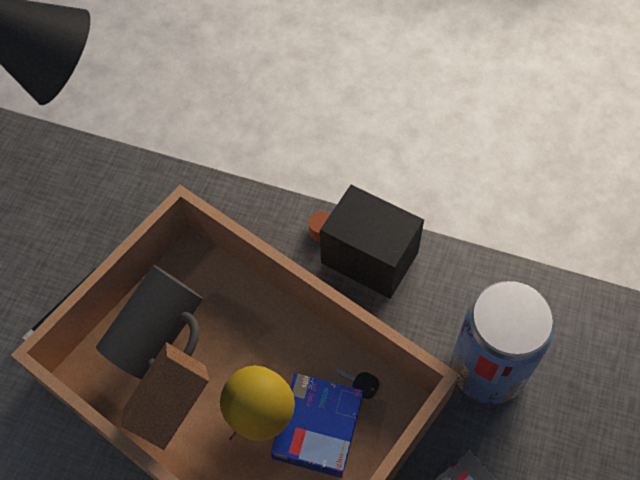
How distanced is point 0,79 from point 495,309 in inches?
63.66

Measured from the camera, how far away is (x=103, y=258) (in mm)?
966

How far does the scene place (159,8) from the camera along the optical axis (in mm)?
2091

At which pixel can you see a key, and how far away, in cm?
(362, 382), 87.9 cm

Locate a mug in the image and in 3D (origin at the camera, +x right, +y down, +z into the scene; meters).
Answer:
[151, 323], at (-0.173, 0.086, 0.827)

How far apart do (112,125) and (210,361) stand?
1155 millimetres

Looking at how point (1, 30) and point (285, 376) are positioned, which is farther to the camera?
point (285, 376)

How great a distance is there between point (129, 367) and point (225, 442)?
5.13 inches

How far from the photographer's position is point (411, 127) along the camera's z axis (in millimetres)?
1891

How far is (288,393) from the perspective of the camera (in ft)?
2.62

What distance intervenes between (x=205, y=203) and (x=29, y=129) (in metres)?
0.31

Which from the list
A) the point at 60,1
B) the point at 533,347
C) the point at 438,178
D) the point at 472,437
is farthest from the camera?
the point at 60,1

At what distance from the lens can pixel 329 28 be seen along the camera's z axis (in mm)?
2046

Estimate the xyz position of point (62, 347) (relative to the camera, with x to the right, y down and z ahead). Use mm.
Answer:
(-283, 118, 883)

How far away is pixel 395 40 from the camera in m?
2.02

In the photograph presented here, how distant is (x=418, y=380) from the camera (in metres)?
0.86

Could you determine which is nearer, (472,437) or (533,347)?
(533,347)

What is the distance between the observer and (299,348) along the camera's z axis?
2.960ft

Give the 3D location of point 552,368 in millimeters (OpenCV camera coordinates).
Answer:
(257, 142, 888)
